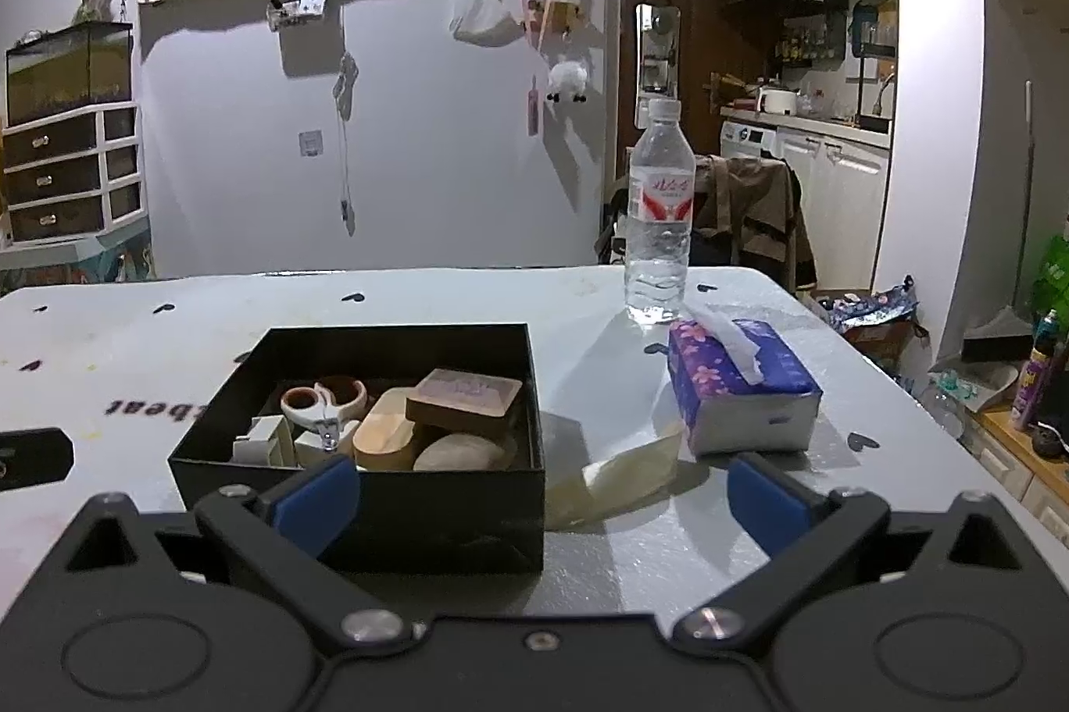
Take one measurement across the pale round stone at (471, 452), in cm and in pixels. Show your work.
Actual size ~ 5.0 cm
Opposite edges: (422, 452), (505, 452)
Size in the image = 505 - 422 = 83 px
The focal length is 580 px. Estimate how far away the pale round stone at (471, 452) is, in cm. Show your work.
Depth = focal length * actual size / size in the image = 580 * 5.0 / 83 = 34.9 cm
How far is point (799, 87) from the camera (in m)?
2.983
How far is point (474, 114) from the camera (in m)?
1.211
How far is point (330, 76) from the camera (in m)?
1.144
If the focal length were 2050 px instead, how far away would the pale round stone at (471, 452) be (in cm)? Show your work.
Depth = focal length * actual size / size in the image = 2050 * 5.0 / 83 = 123.5 cm
